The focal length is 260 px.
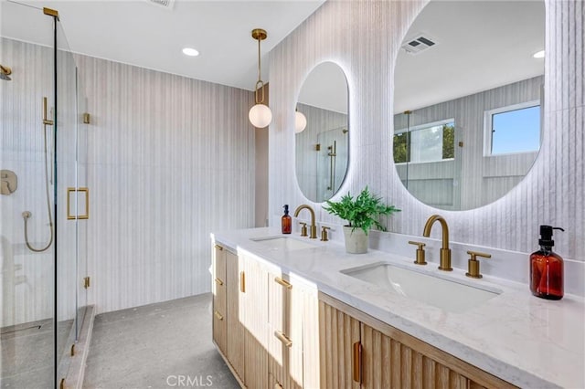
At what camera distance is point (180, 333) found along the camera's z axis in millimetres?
2303

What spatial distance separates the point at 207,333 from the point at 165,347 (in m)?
0.34

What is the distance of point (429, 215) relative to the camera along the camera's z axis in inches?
49.0

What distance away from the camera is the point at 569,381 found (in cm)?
44

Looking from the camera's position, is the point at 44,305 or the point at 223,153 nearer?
the point at 44,305

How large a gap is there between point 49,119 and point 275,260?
5.46 ft

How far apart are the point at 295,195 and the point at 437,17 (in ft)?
4.70

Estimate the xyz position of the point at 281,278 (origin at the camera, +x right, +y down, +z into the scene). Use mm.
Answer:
(-52, 380, 1204)

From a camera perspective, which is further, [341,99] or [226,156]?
[226,156]

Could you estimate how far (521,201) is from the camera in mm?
959

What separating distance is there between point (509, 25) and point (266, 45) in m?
1.90

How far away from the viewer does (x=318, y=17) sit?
195 centimetres

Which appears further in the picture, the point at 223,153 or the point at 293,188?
the point at 223,153

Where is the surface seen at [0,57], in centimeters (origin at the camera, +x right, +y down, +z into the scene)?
(-188, -88, 170)

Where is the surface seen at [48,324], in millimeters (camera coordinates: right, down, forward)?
(-1458, 780, 1585)

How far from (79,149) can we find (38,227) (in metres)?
0.94

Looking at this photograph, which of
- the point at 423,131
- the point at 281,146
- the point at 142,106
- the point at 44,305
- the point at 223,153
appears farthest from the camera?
the point at 223,153

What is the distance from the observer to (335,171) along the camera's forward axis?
184cm

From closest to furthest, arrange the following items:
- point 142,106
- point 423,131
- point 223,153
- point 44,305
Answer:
point 423,131 → point 44,305 → point 142,106 → point 223,153

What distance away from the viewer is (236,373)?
1655 mm

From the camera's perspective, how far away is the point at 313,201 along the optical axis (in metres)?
2.01

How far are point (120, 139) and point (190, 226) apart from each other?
117 cm

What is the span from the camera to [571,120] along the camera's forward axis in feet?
2.81
